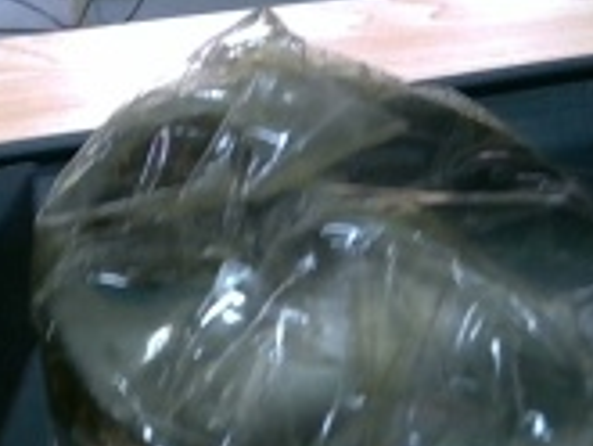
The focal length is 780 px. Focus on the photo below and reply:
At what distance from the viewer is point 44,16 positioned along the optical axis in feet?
5.29

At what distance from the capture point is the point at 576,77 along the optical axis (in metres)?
0.28

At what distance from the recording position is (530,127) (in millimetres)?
263

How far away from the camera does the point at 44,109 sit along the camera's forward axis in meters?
0.28

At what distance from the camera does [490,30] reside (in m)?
0.34

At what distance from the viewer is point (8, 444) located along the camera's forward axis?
0.17 meters

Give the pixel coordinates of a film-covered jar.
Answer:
(339, 332)

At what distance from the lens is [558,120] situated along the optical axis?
0.876ft

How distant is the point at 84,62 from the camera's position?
0.985 feet
